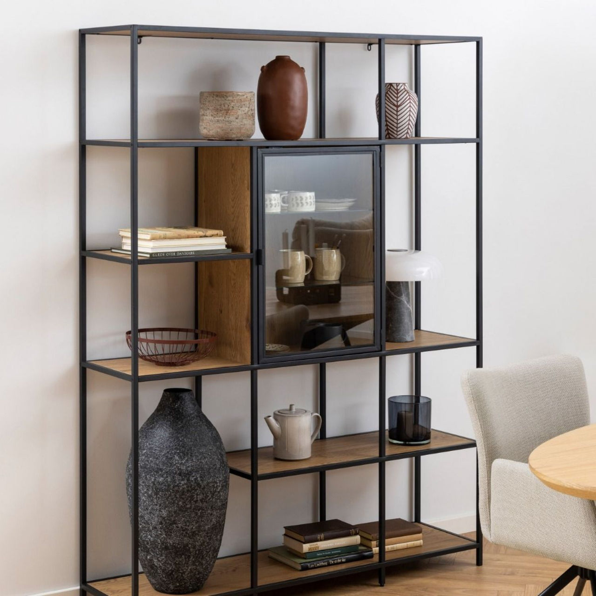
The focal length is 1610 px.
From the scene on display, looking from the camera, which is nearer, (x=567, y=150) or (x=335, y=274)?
(x=335, y=274)

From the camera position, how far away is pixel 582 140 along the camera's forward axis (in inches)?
274

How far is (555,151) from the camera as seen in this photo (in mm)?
6847

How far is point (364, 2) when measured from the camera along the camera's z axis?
19.7 feet

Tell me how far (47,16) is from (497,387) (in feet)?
5.98

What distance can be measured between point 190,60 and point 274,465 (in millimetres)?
1407

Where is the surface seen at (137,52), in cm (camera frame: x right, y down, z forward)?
(-48, -74, 484)

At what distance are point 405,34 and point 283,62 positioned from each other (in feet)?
3.47

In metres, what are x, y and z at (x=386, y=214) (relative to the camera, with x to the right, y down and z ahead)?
(0.34, -0.32, 6.22)

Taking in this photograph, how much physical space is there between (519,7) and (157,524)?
2822mm

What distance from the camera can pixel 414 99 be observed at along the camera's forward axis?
579 cm

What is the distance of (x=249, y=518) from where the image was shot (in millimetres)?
5871

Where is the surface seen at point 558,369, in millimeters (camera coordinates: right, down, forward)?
(803, 222, 4954)

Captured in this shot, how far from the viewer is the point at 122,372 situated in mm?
4911

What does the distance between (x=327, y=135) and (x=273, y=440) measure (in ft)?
3.75

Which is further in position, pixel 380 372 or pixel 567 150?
pixel 567 150

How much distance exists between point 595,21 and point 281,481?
250cm

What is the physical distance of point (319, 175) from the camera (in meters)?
5.32

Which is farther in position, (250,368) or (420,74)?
(420,74)

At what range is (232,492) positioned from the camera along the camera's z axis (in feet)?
18.9

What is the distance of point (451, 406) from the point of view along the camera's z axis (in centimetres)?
660
